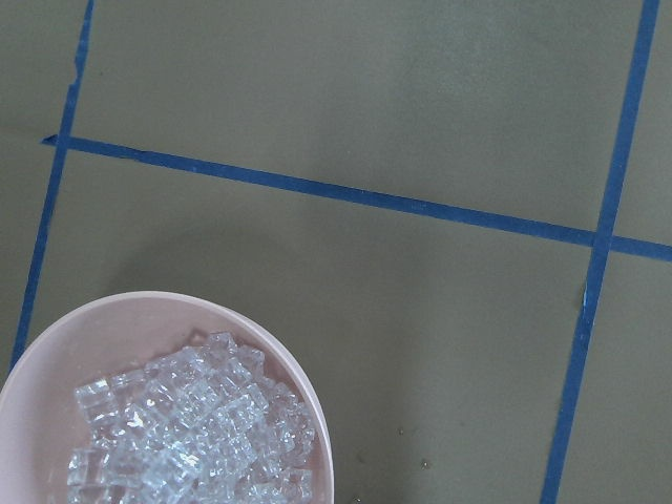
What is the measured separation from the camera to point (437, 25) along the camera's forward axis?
0.341 m

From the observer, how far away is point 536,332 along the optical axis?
0.324 metres

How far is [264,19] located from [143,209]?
16.9cm

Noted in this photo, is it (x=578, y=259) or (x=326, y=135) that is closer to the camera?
(x=578, y=259)

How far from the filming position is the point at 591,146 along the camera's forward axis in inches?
12.70

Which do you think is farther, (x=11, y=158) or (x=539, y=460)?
(x=11, y=158)

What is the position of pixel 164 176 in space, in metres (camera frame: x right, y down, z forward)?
(-0.131, -0.056, 0.368)

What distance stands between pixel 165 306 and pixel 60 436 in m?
0.129

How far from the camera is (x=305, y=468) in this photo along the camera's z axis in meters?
0.309

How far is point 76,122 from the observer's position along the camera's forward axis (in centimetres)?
38.1

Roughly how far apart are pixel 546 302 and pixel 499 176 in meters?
0.090

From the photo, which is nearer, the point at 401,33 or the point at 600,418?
the point at 600,418

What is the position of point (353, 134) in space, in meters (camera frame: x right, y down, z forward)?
(0.011, -0.083, 0.347)

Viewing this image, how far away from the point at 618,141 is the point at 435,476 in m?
0.256

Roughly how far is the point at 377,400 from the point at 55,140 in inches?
12.58

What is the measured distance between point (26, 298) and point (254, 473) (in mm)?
233

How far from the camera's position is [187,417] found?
0.302 meters

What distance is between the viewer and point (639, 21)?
12.62 inches

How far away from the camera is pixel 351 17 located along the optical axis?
0.350 meters

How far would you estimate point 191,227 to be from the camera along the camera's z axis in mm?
363

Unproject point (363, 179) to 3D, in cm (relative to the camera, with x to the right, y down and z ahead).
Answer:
(1.9, -5.1, 34.5)
